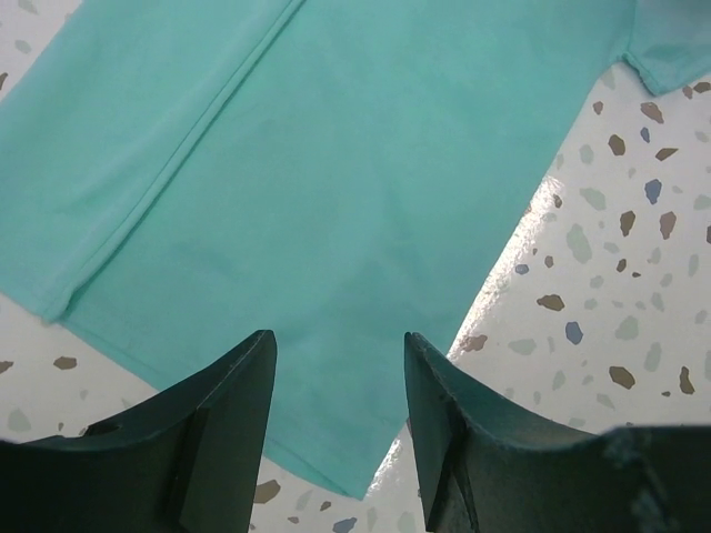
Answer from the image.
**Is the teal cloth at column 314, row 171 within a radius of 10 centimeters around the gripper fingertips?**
no

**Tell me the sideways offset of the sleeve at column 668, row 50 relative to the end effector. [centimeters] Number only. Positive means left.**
-24.1

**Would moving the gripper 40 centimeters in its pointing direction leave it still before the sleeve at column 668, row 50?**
no

